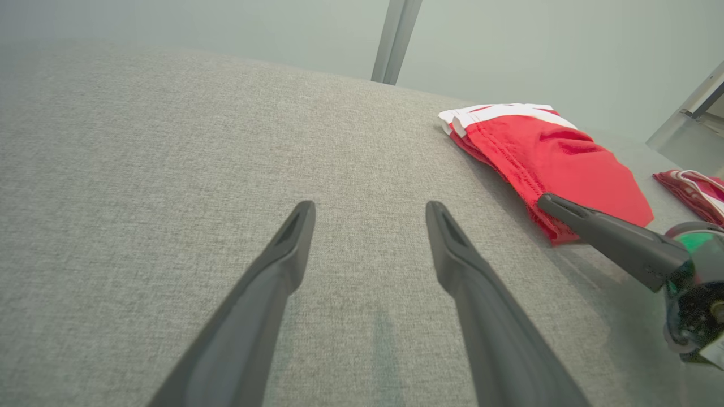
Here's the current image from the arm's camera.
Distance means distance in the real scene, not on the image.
The distance separating point (162, 169) and point (59, 176) is roughly 6 centimeters.
The picture puts point (89, 188) at a depth of 15 centimeters.
Seen from the camera, the garment near (565, 164) lies at a depth of 23 centimeters.
The range from the camera to point (315, 393) is 12 centimeters.
